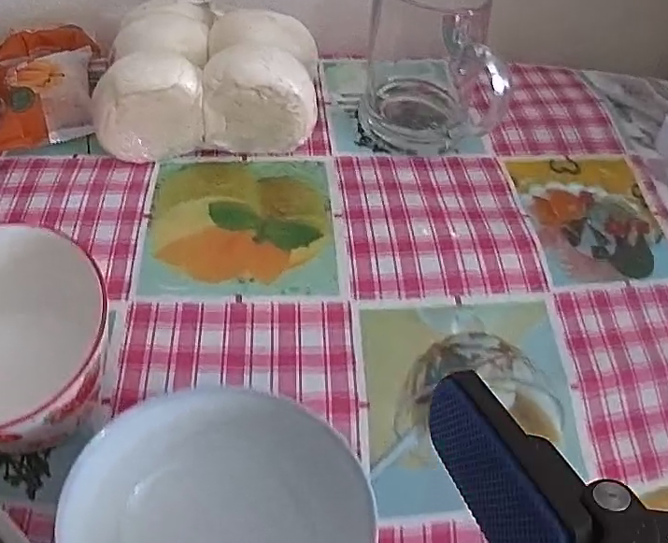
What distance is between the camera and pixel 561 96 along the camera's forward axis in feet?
1.504

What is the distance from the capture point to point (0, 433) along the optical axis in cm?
19.0

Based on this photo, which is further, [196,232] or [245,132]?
[245,132]

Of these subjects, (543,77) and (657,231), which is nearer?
(657,231)

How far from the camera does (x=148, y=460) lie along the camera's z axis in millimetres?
214

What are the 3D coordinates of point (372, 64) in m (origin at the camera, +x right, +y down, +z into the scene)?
(0.031, -0.141, 0.383)

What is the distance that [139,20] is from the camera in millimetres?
365

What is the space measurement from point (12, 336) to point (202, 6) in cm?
27.4

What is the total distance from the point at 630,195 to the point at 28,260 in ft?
1.330

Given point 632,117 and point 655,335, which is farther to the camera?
point 632,117

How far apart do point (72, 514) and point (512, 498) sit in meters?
0.163

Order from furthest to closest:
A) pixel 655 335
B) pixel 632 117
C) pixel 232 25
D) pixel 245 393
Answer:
pixel 632 117 → pixel 232 25 → pixel 655 335 → pixel 245 393

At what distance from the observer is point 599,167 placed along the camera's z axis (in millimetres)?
408

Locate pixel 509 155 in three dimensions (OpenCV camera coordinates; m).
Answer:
(0.134, -0.081, 0.409)

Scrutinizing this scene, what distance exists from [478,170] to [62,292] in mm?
286

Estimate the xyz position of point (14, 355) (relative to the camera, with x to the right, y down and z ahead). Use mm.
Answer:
(-164, 48, 266)

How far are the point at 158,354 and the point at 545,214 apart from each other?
0.860 ft

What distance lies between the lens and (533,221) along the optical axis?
366 mm

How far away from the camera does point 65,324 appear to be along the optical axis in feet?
0.910

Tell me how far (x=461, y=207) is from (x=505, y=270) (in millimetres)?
56

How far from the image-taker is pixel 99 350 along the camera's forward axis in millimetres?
219

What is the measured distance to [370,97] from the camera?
40.2cm

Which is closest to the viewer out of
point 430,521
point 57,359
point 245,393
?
point 245,393
